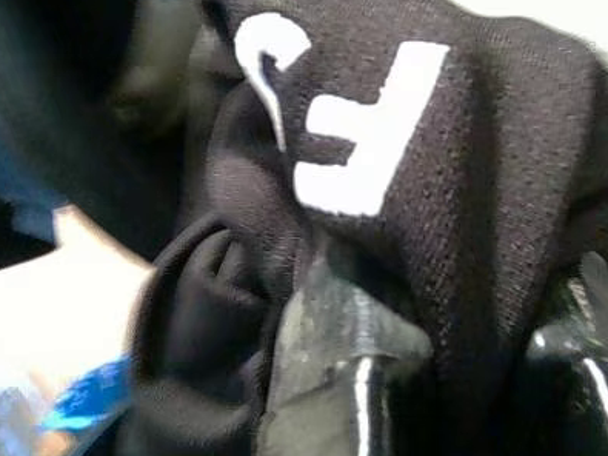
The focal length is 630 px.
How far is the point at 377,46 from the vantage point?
0.062 metres

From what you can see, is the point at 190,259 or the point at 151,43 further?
the point at 151,43

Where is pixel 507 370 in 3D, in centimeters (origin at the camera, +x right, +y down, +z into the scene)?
(2.0, 1.4, 6.0)

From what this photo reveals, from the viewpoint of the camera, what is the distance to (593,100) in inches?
2.34

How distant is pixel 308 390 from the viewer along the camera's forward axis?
55 mm

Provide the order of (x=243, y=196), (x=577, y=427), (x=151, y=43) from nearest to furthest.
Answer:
(x=577, y=427) < (x=243, y=196) < (x=151, y=43)

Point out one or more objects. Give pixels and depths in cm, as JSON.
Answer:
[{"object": "black garment", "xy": [473, 151], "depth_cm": 5.7}]

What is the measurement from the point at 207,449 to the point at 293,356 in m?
0.052

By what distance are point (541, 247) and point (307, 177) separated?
0.024 metres

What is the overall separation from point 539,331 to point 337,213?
2.2cm

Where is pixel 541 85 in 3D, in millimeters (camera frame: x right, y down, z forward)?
(24, -14, 60)

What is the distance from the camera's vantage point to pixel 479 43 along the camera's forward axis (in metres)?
0.061

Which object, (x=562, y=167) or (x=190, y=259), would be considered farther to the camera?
(x=190, y=259)

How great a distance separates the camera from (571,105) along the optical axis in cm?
5.9

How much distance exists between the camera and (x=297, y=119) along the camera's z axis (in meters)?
0.064

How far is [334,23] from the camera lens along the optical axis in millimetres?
66

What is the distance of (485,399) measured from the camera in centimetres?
6.0
